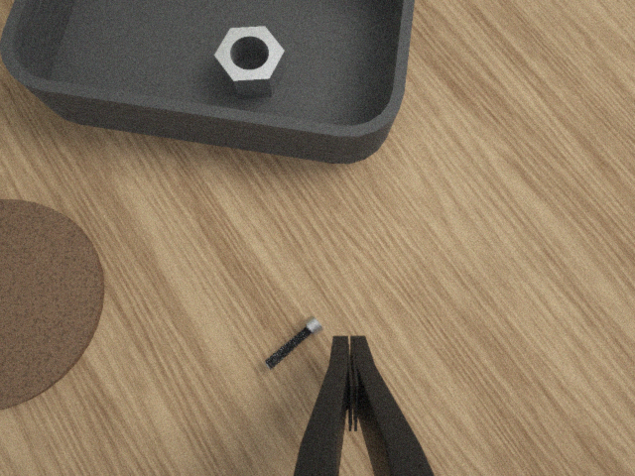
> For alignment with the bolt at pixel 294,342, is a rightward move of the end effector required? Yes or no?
No.
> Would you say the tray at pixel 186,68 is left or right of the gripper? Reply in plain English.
With respect to the fingers, the tray at pixel 186,68 is located on the left.
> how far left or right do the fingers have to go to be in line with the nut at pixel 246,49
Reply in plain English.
The sideways correction needed to align the end effector with the nut at pixel 246,49 is 5.6 cm to the left.
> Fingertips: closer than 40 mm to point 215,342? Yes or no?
No.
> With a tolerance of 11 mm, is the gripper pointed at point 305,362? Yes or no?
No.
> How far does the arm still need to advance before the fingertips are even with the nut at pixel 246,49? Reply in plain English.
The fingertips would draw level with the nut at pixel 246,49 after a forward move of 8.4 cm.
